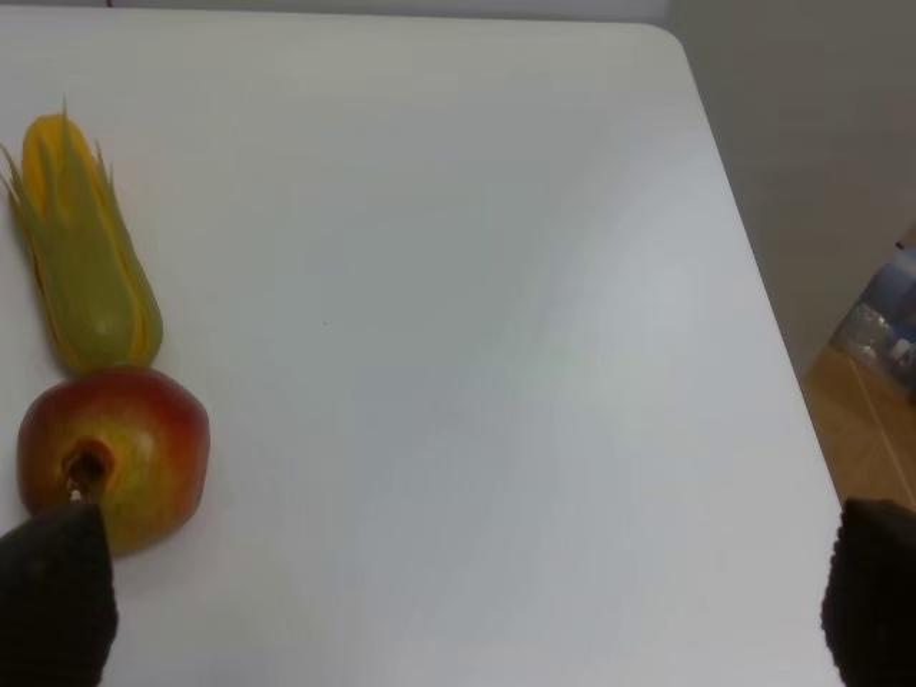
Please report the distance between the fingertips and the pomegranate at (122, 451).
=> 25.1 cm.
